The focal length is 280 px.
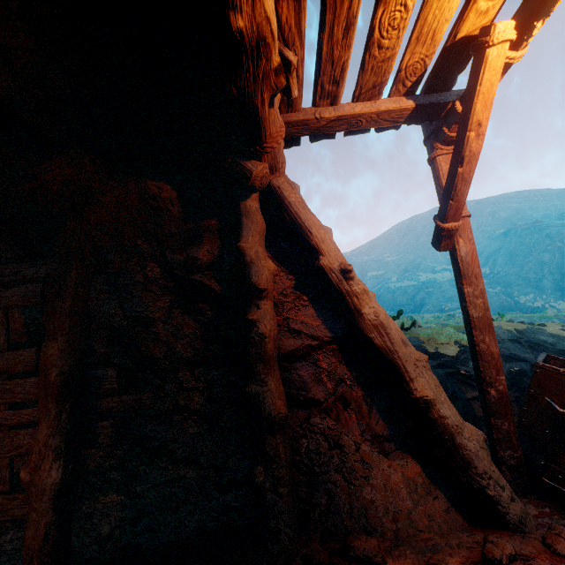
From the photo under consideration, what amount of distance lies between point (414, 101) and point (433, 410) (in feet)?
11.0

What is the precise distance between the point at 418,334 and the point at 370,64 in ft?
17.1

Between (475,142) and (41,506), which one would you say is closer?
(41,506)

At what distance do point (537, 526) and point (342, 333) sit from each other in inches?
94.1

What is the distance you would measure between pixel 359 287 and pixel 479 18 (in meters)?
2.65

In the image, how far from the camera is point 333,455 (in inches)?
115

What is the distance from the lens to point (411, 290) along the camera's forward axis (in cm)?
5272

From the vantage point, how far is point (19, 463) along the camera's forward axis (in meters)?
3.41

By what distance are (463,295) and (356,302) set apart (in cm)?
146

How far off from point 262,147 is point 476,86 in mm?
2077

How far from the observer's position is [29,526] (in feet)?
7.72

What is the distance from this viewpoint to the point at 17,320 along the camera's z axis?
139 inches

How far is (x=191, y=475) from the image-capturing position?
123 inches

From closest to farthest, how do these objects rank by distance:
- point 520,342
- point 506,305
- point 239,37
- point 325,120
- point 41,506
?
point 239,37
point 41,506
point 325,120
point 520,342
point 506,305

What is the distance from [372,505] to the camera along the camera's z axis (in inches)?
105

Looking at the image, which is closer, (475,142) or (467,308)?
(475,142)

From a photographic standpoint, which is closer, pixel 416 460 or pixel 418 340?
pixel 416 460

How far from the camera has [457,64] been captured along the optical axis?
2947 millimetres

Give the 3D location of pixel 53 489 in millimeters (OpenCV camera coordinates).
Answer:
(-1953, 1765, 2408)

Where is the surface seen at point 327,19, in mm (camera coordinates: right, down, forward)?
(387, -2233, 2402)

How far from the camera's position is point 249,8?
5.91ft

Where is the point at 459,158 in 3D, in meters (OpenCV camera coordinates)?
(1.87, -1.31, 2.99)

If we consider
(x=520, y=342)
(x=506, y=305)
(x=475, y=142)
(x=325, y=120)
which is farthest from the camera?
(x=506, y=305)
